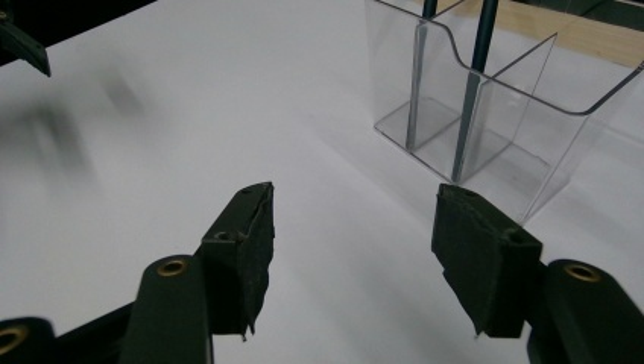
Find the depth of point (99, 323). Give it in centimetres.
6.1 cm.
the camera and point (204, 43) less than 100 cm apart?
Yep.
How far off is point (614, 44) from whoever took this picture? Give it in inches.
Roughly 6.1 in from the viewpoint.
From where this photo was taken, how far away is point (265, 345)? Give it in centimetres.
17.4 cm or so.
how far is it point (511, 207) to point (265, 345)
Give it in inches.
Close to 6.2 in.
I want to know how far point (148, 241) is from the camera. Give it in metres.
Around 0.230 m.
